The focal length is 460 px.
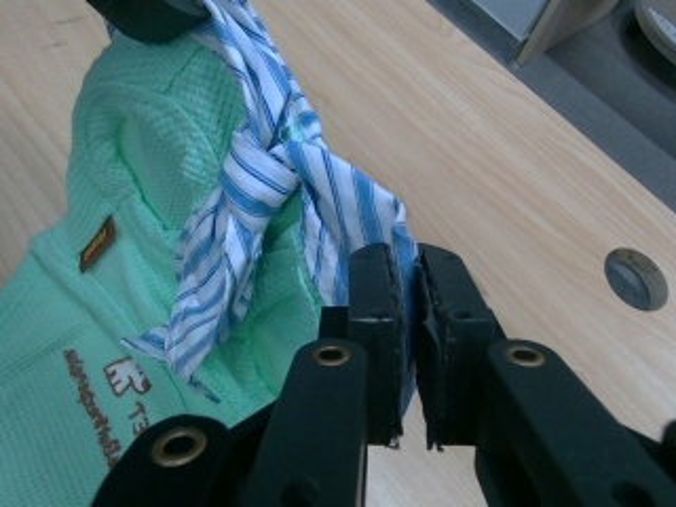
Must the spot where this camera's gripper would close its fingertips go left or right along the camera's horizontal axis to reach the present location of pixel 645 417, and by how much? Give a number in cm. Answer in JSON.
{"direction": "right", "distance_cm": 16.7}

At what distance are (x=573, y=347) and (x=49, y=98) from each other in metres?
0.369

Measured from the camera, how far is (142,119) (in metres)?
0.145

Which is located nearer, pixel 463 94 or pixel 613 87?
pixel 463 94

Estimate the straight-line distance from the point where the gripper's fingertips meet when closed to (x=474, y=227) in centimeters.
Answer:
21.3

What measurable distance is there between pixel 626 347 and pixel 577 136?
7.12 inches

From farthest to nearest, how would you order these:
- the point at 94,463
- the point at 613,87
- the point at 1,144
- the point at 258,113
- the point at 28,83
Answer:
the point at 613,87 > the point at 28,83 > the point at 1,144 > the point at 94,463 > the point at 258,113

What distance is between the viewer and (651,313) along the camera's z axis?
29.6cm

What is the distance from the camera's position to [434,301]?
0.080 meters

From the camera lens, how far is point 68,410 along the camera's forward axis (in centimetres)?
20.5

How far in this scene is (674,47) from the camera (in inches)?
51.78

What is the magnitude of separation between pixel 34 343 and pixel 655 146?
147.5cm

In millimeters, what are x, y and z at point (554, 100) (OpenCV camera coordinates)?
(611, -432, 1256)

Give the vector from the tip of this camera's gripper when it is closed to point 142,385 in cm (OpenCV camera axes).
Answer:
(-9.9, 5.0, 9.0)

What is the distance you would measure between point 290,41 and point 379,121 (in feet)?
0.339

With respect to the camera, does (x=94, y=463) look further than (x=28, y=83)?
No

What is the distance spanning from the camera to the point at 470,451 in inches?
9.33

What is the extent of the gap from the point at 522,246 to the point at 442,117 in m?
0.121

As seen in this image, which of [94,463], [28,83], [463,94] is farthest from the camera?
[463,94]

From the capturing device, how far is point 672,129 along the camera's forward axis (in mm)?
1271

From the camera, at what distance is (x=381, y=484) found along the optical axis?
224 millimetres

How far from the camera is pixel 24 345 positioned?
22.1cm

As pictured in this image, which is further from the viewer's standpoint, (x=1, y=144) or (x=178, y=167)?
(x=1, y=144)

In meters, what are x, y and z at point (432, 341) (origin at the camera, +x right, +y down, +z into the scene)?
(0.016, 0.015, 0.077)

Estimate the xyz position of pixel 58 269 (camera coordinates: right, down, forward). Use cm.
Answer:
(-13.9, 0.8, 23.5)

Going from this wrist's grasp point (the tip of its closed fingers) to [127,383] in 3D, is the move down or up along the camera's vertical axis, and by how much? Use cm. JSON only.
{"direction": "down", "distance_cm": 4.9}
